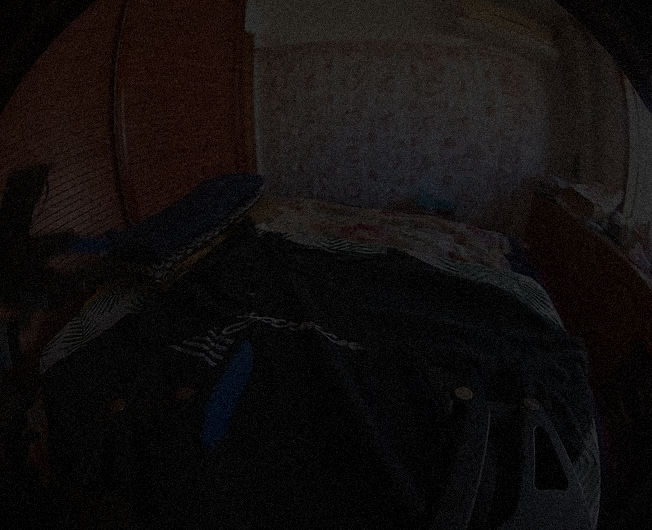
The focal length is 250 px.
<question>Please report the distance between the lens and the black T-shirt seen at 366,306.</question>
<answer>Roughly 0.30 meters</answer>
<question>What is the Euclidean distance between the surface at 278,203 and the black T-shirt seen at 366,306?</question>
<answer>Roughly 1.21 meters</answer>
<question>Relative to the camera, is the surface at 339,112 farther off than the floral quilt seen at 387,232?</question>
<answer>Yes</answer>
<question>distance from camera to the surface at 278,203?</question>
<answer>Roughly 1.38 meters</answer>
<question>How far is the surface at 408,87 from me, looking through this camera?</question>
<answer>Roughly 1.43 meters</answer>
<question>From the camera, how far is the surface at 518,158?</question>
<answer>Roughly 1.37 meters</answer>
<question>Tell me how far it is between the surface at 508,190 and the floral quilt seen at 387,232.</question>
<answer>Roughly 1.34 meters</answer>
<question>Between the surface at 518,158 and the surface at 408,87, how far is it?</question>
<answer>Roughly 1.03 meters</answer>
